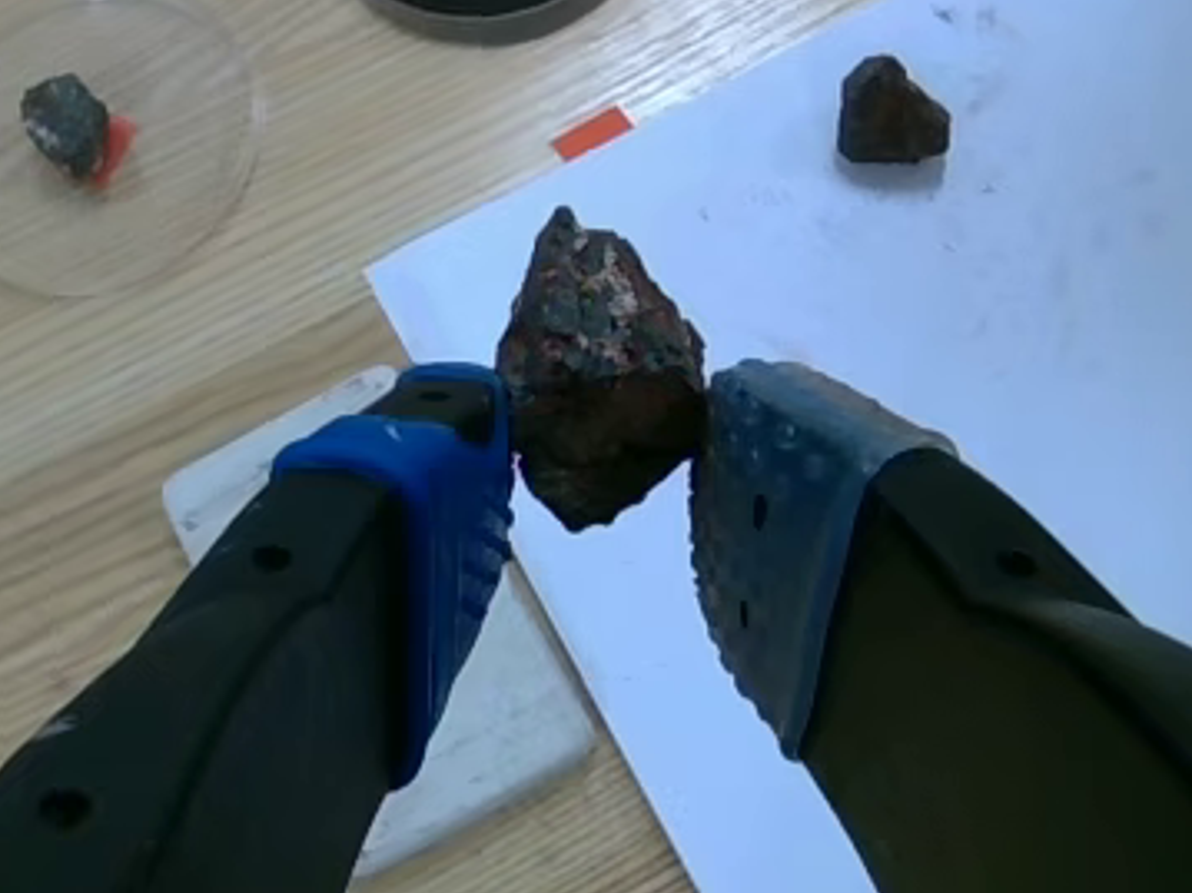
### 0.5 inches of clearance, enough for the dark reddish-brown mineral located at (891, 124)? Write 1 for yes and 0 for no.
0

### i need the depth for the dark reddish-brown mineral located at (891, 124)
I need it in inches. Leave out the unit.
11.9

